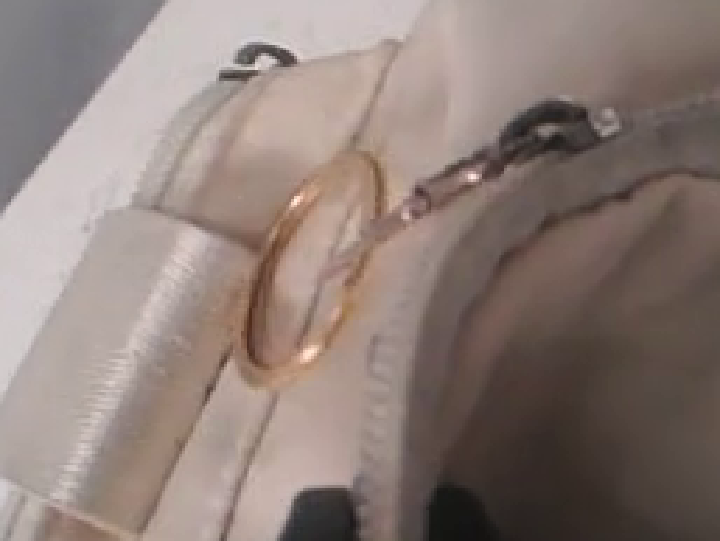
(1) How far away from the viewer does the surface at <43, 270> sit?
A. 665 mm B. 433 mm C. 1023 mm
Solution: B. 433 mm
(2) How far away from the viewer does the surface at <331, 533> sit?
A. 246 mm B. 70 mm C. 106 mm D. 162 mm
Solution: C. 106 mm
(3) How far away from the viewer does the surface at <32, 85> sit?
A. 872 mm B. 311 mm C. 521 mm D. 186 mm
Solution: C. 521 mm
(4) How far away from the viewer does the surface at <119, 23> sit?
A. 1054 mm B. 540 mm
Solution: B. 540 mm
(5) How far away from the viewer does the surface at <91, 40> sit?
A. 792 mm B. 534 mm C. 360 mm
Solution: B. 534 mm
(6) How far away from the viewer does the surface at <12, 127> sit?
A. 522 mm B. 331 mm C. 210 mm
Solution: A. 522 mm
